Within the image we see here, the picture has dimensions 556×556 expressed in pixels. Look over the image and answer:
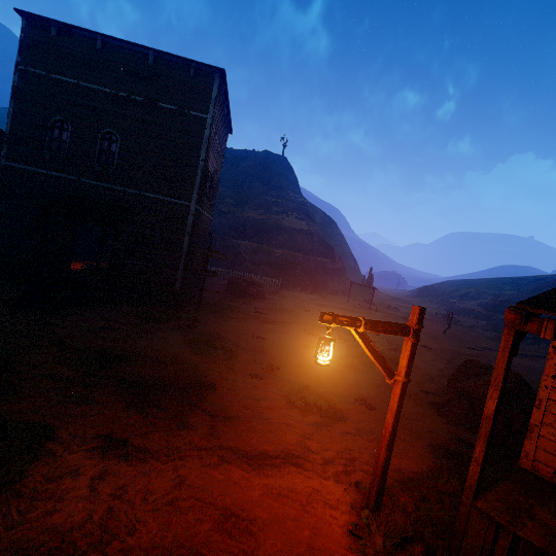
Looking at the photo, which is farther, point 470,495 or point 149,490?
point 149,490

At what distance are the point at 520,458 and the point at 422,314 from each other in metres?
3.35

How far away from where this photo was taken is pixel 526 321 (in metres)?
3.88

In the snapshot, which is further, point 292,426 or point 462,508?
point 292,426

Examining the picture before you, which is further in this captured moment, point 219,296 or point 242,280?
point 242,280

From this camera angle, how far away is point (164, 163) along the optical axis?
49.4 ft

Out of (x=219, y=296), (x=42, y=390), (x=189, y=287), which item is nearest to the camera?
(x=42, y=390)

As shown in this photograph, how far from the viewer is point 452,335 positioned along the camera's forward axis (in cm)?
2571

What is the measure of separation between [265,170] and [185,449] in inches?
2243

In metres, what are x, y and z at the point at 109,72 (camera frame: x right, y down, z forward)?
(-7.24, -8.87, 14.48)

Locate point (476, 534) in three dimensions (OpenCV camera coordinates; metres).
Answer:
(2.69, 3.48, 4.38)

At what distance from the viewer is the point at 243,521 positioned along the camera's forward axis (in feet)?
15.3

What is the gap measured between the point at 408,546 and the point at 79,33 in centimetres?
1979

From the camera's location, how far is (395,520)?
516 centimetres

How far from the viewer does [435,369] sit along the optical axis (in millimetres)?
14732

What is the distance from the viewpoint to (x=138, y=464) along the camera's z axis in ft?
17.7

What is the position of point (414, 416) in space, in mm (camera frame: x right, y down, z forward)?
(3883, 3930, 9225)

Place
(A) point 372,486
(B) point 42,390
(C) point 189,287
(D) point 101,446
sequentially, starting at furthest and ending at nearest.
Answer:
1. (C) point 189,287
2. (B) point 42,390
3. (D) point 101,446
4. (A) point 372,486

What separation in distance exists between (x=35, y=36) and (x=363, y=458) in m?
19.6

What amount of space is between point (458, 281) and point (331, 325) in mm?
71262

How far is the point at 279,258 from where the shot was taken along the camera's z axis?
34.2 metres

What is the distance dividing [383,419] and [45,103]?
1779 cm

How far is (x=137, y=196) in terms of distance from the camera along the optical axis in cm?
1509
